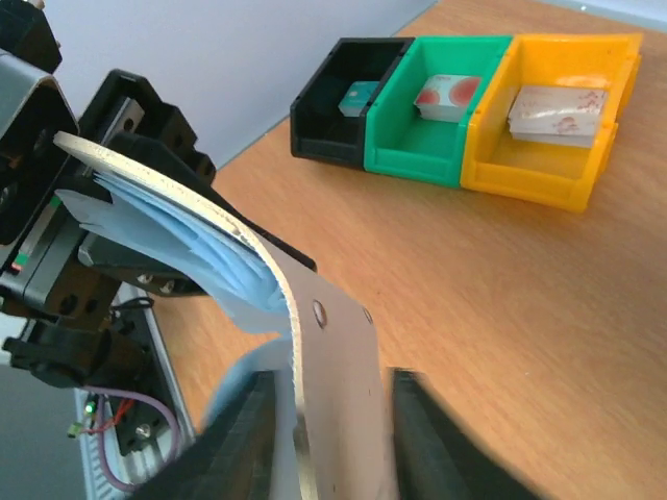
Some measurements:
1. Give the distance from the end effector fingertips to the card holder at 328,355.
0.4in
